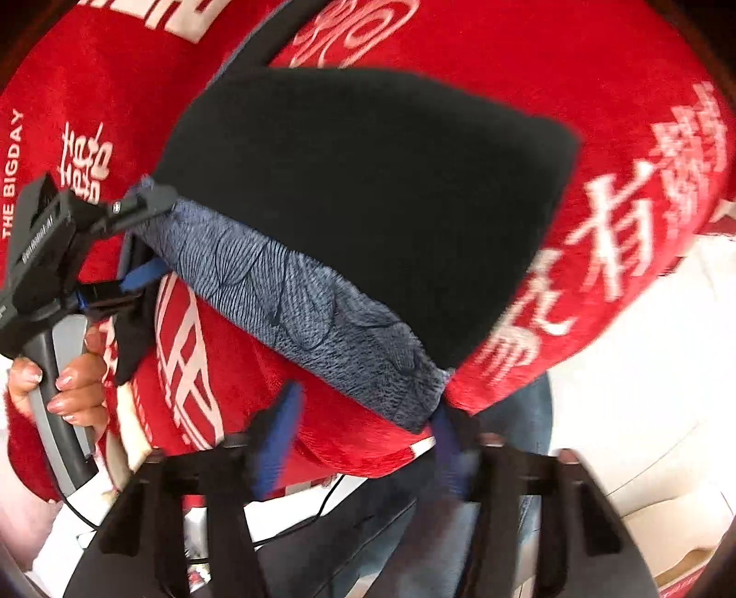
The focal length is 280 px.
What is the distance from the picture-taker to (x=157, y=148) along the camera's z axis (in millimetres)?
313

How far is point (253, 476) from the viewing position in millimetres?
65

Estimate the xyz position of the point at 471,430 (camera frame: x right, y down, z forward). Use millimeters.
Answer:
(35, 37, 80)

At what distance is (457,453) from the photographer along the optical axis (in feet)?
0.231

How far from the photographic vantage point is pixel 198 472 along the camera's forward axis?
61mm

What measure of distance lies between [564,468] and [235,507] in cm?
8.8

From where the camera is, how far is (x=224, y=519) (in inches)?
1.81

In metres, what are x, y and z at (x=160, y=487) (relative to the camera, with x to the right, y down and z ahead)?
(-0.056, 0.048, 0.051)

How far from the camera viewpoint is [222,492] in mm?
55

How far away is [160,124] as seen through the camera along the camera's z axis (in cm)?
28.3

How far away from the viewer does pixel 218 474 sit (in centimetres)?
6.1

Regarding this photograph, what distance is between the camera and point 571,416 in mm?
468

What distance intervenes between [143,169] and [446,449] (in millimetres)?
555

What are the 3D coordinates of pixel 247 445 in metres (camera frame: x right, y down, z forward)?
(-0.034, 0.040, 0.074)

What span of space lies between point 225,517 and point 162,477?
0.089 ft

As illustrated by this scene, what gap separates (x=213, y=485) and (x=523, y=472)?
0.084 meters

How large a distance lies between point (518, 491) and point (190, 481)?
89 millimetres
